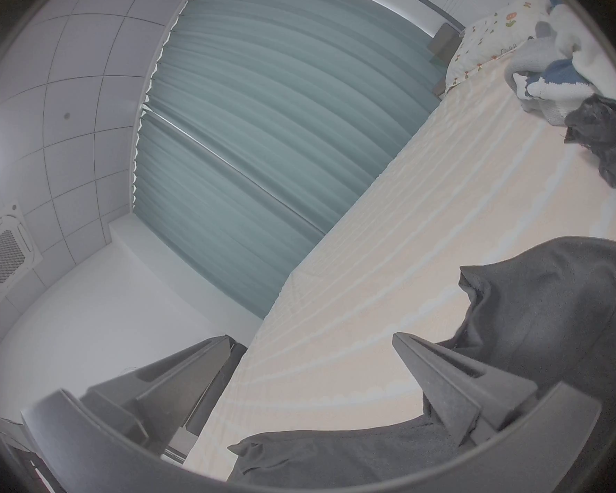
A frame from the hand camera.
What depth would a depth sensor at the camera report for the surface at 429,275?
20.4 centimetres

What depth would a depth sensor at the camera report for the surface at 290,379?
32.0 centimetres

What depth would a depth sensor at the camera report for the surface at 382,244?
38.4 centimetres

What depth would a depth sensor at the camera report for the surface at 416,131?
96.9 centimetres

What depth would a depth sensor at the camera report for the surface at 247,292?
218.9 centimetres

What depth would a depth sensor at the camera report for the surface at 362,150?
113.2 centimetres

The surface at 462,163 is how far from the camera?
26.2 centimetres

